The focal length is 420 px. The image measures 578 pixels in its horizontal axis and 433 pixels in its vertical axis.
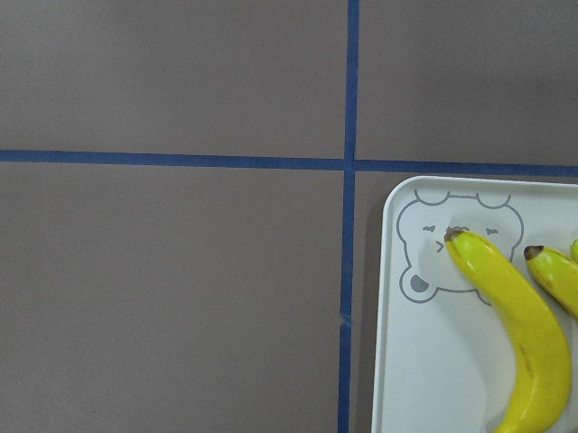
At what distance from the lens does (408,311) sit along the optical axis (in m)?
0.37

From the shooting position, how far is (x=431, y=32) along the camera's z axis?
0.37 m

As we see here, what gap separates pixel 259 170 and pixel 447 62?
189 mm

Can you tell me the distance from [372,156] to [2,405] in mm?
385

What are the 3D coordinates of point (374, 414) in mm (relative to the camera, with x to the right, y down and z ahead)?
(74, 170, 365)

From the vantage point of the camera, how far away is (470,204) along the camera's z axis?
1.213 ft

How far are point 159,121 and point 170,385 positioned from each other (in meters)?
0.23

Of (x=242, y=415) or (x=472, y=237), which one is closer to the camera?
(x=472, y=237)

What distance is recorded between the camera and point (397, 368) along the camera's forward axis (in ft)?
1.21

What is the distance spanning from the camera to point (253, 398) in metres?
0.36

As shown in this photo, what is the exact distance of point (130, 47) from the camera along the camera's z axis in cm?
35.8

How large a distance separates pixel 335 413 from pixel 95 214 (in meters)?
0.27

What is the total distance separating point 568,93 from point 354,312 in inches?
10.73

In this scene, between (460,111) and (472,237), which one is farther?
(460,111)

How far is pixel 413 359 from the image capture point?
0.37 m

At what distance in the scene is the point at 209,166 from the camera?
0.36 meters

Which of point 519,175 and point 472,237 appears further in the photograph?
point 519,175

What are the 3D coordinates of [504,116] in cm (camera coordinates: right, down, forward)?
(19.0, -9.0, 37.0)

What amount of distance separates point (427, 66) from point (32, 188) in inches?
14.00

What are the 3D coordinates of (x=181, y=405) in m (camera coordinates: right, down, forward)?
(-0.093, 0.162, 0.363)

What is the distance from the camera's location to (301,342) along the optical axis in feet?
1.20
